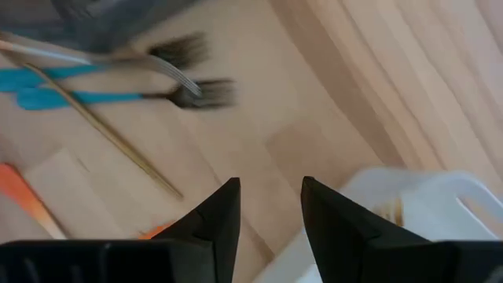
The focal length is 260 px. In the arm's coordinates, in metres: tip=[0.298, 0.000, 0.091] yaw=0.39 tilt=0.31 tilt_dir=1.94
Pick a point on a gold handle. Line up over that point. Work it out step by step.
Gold handle: pixel (119, 145)
Going straight down, the gripper lands at: (261, 159)
Error right in the picture: about -0.117 m
Error up in the picture: about 0.011 m
Picture right, in the arm's axes = (cos(yaw), sin(yaw)) = (cos(0.39), sin(0.39)) = (0.925, 0.380)
Picture up, in the arm's axes = (-sin(yaw), cos(yaw)) = (-0.380, 0.925)
Move = error right * picture right + error up * picture up = -0.117 * (0.925, 0.380) + 0.011 * (-0.380, 0.925) = (-0.112, -0.034) m
New position = tip + move = (0.298, 0.000) + (-0.112, -0.034) = (0.186, -0.034) m
Distance to move = sqrt((-0.112)^2 + (-0.034)^2) = 0.117 m
Lined up before the move (within 0.02 m)? 0.117 >= 0.02, so no
